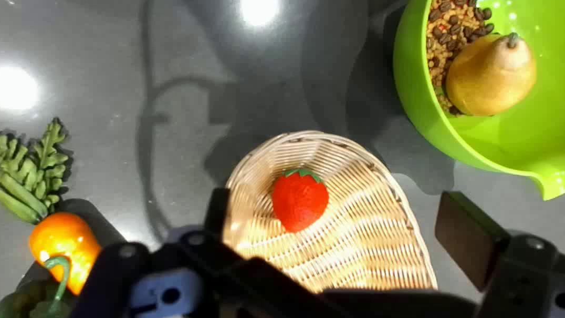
[request] Depth reading at pixel (546, 17), in mm?
[reply] Approximately 351 mm
[request] Judging by depth only, is the pear located at (491, 77) nearer to the viewer than pixel (456, 290)? Return a boolean.
[reply] True
[request] What's the camera's distance to the green bowl located at (415, 95), in mm?
[reply] Approximately 291 mm
[request] Pixel (100, 63): less than 600 mm from camera? Return a boolean.
[reply] True
